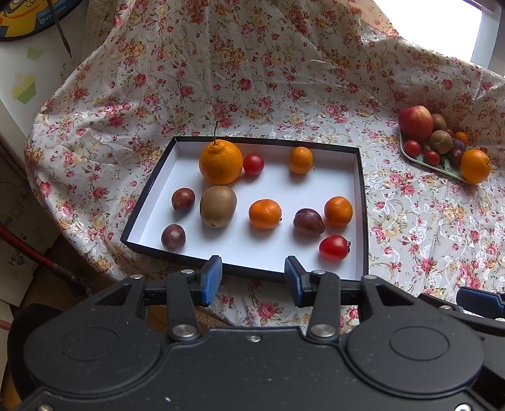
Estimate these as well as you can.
Grasp planning: width of the kiwi at [218, 206]? Use a full sentence. To fit around the kiwi at [218, 206], the fingers should spread 4.9 cm.
What's the depth of the black-walled white box at [357, 164] in this frame? Use a full sentence. From where the picture was taken, the black-walled white box at [357, 164] is about 33.7 cm away.
Identify whichever of the kiwi at [218, 206] and the small tray at [420, 157] lies farther from the camera. Use a full sentence. Of the pair the kiwi at [218, 206] and the small tray at [420, 157], the one farther out is the small tray.
What's nearer the camera in this picture, the shallow black box at [284, 184] or the floral cloth at [252, 79]? Use a full sentence. In this photo, of the shallow black box at [284, 184] and the floral cloth at [252, 79], the one closer to the camera is the shallow black box.
Using depth, how far is the kiwi at [218, 206] from the black-walled white box at [357, 164]? Use a full sentence. The estimated distance from the black-walled white box at [357, 164] to the kiwi at [218, 206] is 21.9 cm.
